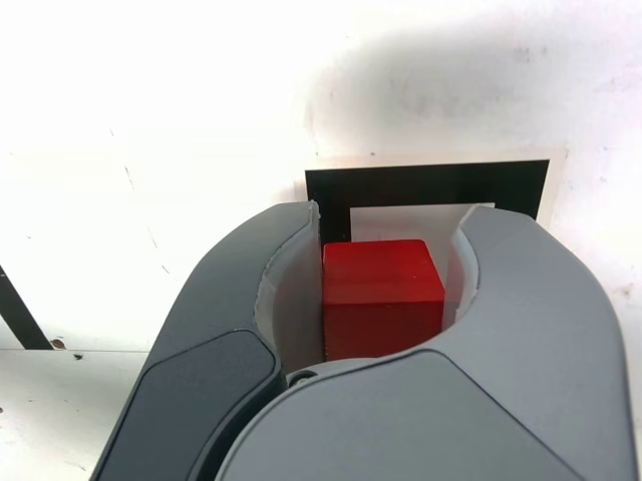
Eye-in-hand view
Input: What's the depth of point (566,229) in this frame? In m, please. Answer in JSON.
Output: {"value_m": 0.168}
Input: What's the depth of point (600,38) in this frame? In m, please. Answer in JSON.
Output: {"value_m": 0.130}
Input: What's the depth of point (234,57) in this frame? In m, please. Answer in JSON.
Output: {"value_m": 0.144}
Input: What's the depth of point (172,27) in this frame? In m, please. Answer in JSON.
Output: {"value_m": 0.140}
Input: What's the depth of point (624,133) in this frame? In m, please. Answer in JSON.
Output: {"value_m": 0.145}
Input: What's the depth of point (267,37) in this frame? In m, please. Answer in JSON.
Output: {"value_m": 0.139}
